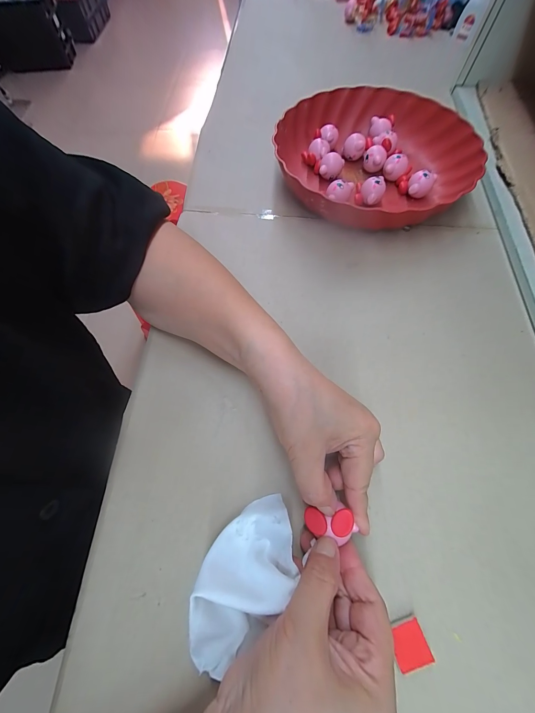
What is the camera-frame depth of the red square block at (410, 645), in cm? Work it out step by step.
Edges: (398, 621), (418, 669)
Real size across the line of sight ~ 3.4 cm
Size in pixels = sqrt((418 - 398)**2 + (669 - 621)**2) = 52 px
Focal length ~ 270 px
Distance = focal length * real size / size in pixels = 270 * 3.4 / 52 = 17.7 cm
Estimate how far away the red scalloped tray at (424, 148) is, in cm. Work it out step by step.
Edges: (274, 154), (487, 154)
Real size across the line of sight ~ 27.8 cm
Size in pixels = 487 - 274 = 213 px
Distance = focal length * real size / size in pixels = 270 * 27.8 / 213 = 35.2 cm
